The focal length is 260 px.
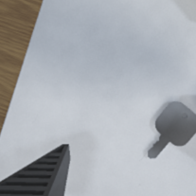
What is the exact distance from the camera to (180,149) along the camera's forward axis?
19.2cm

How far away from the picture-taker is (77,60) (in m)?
0.21

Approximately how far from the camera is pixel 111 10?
0.658ft

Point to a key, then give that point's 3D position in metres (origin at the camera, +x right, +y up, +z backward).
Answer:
(174, 128), at (0.057, -0.022, -0.189)

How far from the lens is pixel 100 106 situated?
0.21 m

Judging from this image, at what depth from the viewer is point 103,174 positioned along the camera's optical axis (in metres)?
0.21

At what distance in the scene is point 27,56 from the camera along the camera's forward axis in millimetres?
225

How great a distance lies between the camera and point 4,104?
108.2 cm
